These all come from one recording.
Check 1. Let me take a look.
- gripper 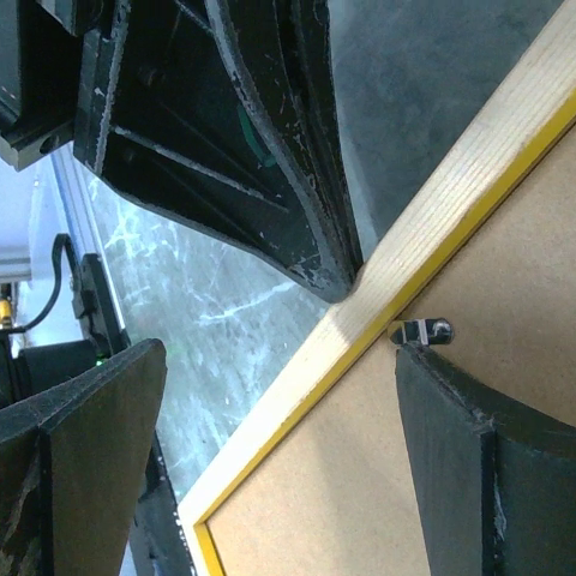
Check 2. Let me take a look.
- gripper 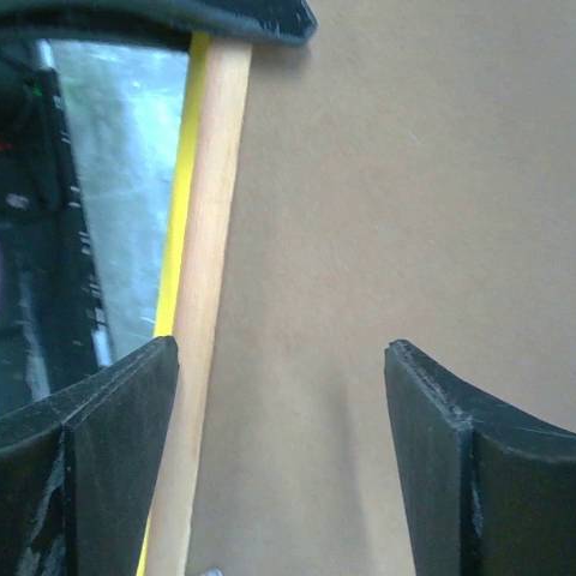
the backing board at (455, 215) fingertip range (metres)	0.112
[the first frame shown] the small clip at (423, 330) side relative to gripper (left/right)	right
